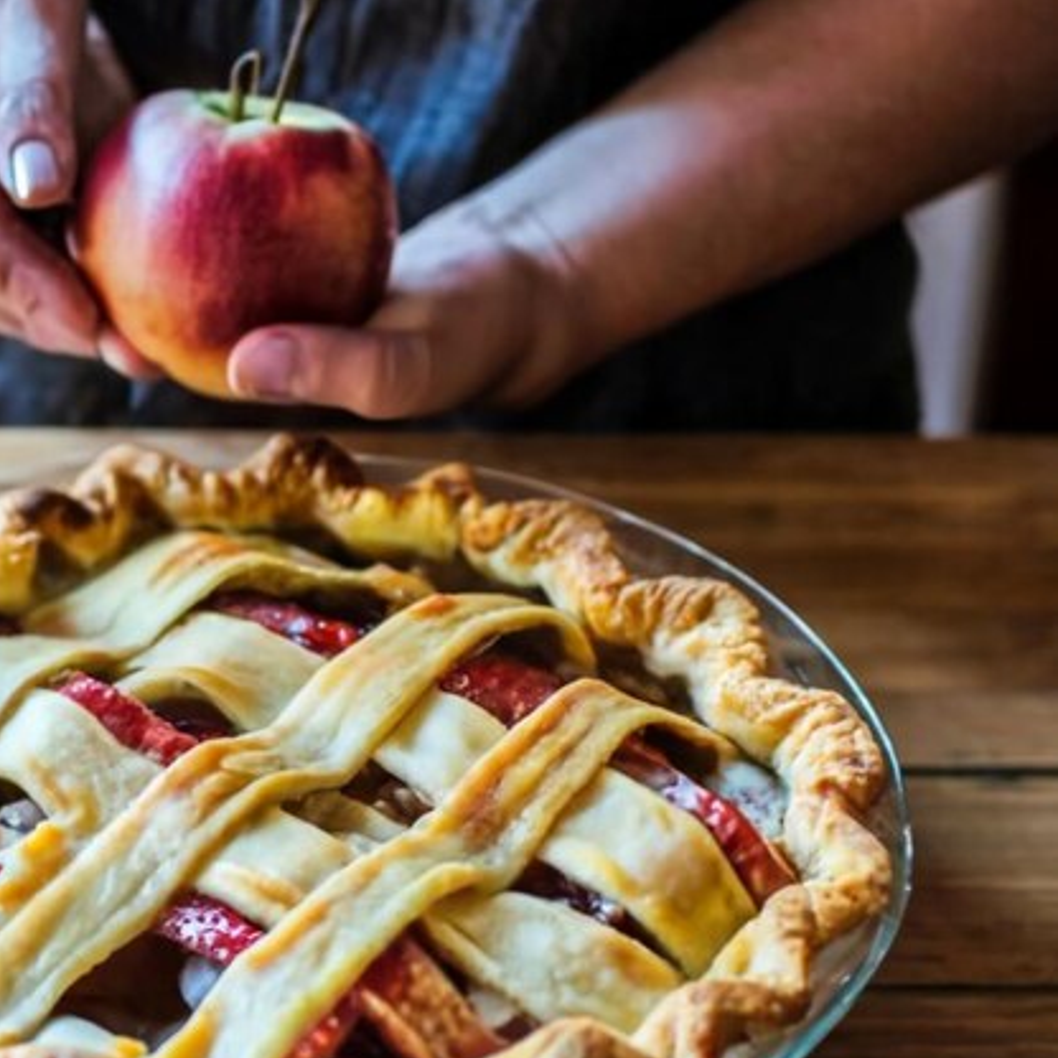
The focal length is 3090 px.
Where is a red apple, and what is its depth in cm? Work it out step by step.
Position in the image: (232, 225)
Edge pixels: (80, 265), (390, 184)
Span in pixels = √((390 - 80)² + (265 - 184)²) = 320 px
True span ≈ 7.6 cm
Distance from the camera = focal length · true span / span in pixels = 3090 · 7.6 / 320 = 73.4 cm
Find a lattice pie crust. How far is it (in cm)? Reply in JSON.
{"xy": [253, 825], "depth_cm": 61.8}
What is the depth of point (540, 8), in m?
0.840
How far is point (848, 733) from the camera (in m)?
0.648
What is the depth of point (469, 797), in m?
0.625
